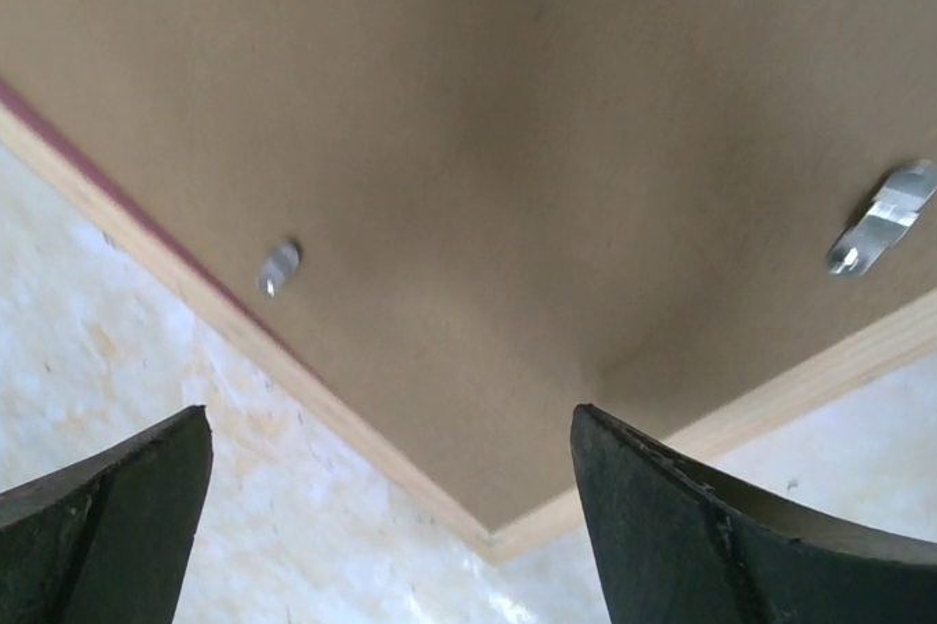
how far till the fingertips are even with the small metal clip @ x=907, y=190
Measure in inches. Format: JSON
=> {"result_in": 0.4}
What's the left-right separation from the fingertips to the small metal clip @ x=907, y=190 in inches? Format: JSON Use signs: + is right.
=> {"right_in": 3.8}
